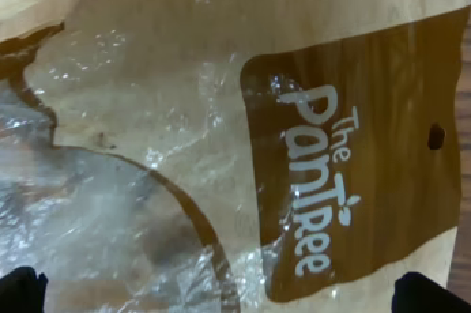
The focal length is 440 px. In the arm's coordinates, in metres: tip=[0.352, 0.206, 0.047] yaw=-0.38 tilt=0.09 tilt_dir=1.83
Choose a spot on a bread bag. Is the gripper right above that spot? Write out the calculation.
Bread bag: at (208, 91)
Going straight down, the gripper lands at: (238, 192)
Error right in the image ≈ -0.009 m
Error up in the image ≈ 0.031 m
Image right, in the arm's axes = (cos(yaw), sin(yaw)) = (cos(-0.38), sin(-0.38)) = (0.929, -0.371)
Image up, in the arm's axes = (-sin(yaw), cos(yaw)) = (0.371, 0.929)
Move = error right · image right + error up · image up = -0.009 · (0.929, -0.371) + 0.031 · (0.371, 0.929) = (0.003, 0.032) m
Goal = tip + move = (0.352, 0.206) + (0.003, 0.032) = (0.355, 0.238) m
Length of the move = √(0.003² + 0.032²) = 0.032 m
Lined up (within 0.02 m)? 0.032 ≥ 0.02, so no
